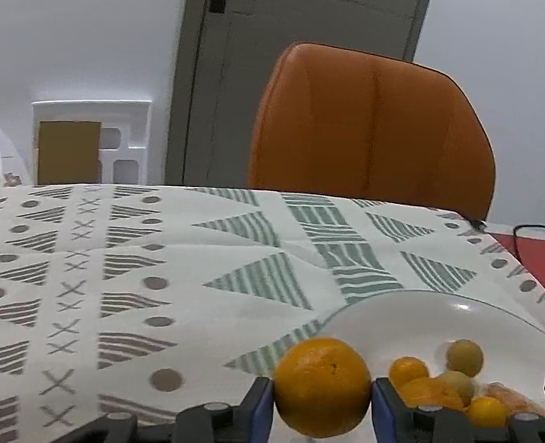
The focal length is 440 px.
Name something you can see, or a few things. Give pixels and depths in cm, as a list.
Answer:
- orange chair (371, 125): 75.1 cm
- patterned cloth (92, 273): 30.7 cm
- white plate (448, 312): 27.9 cm

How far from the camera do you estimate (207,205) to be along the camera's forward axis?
43.0 cm

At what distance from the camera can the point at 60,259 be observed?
12.53 inches

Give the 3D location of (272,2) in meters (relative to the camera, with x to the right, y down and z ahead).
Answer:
(-0.021, -0.786, 1.447)

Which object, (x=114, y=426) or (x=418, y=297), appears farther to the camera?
(x=418, y=297)

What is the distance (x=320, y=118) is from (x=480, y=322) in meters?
0.479

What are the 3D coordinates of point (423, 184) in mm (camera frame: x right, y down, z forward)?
(276, -73, 784)

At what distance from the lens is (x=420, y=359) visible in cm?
26.3

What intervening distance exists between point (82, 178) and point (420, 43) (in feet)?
4.511

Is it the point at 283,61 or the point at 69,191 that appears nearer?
the point at 69,191

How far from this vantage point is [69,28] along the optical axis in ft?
4.429

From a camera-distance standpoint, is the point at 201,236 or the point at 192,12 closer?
the point at 201,236

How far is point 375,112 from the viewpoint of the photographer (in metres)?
0.752

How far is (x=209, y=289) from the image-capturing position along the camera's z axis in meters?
0.312

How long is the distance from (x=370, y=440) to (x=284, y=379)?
0.348 feet

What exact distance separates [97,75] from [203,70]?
388 mm

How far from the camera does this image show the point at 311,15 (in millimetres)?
1492

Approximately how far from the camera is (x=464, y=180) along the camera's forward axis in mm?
757
